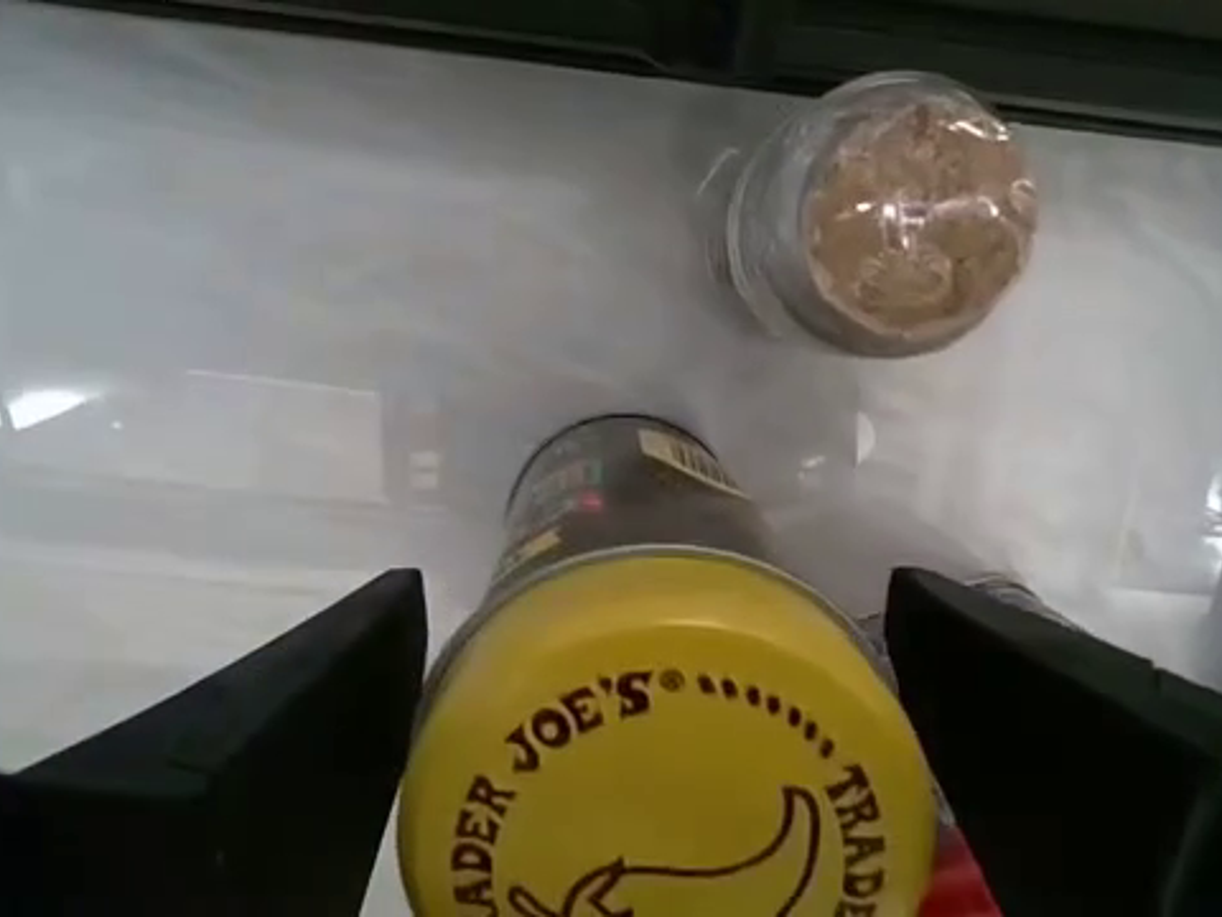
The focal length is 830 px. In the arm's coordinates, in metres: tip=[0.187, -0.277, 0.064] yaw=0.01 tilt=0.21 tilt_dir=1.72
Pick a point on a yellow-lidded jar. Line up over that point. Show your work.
Yellow-lidded jar: pixel (655, 747)
Going straight down, the gripper lands at: (666, 599)
Error right in the picture ≈ -0.004 m
Error up in the picture ≈ -0.001 m
Picture right, in the arm's axes = (cos(yaw), sin(yaw)) = (cos(0.01), sin(0.01)) = (1.000, 0.010)
Picture up, in the arm's axes = (-sin(yaw), cos(yaw)) = (-0.010, 1.000)
Move = error right · picture right + error up · picture up = -0.004 · (1.000, 0.010) + (-0.001) · (-0.010, 1.000) = (-0.004, -0.001) m
New position = tip + move = (0.187, -0.277) + (-0.004, -0.001) = (0.183, -0.278) m
Length of the move = √((-0.004)² + (-0.001)²) = 0.004 m
Lined up to begin with (within 0.02 m)? 0.004 < 0.02, so yes
